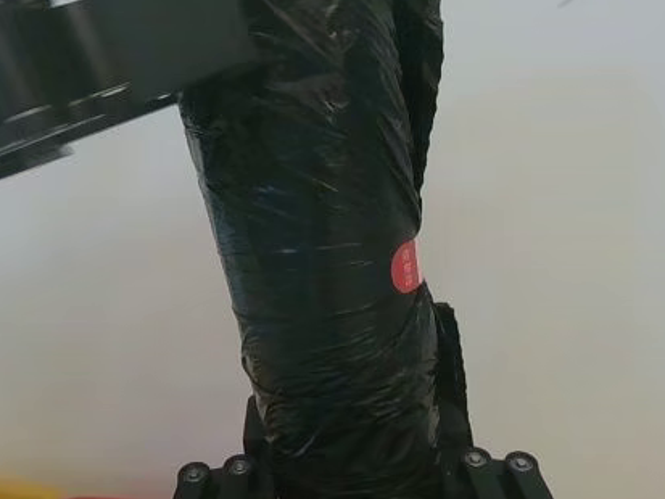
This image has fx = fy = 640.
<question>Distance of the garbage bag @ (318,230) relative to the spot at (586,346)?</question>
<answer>0.247 metres</answer>
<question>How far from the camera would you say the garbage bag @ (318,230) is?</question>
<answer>0.123 metres</answer>
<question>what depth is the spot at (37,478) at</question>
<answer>0.457 metres</answer>
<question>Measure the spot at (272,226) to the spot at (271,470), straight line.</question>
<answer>0.063 metres</answer>
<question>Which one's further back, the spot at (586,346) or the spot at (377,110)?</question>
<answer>the spot at (586,346)</answer>
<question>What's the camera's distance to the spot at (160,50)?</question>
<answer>0.096 metres</answer>
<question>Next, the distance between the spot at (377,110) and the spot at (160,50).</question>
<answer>0.042 metres</answer>
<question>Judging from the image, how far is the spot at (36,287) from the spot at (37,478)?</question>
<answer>0.149 metres</answer>
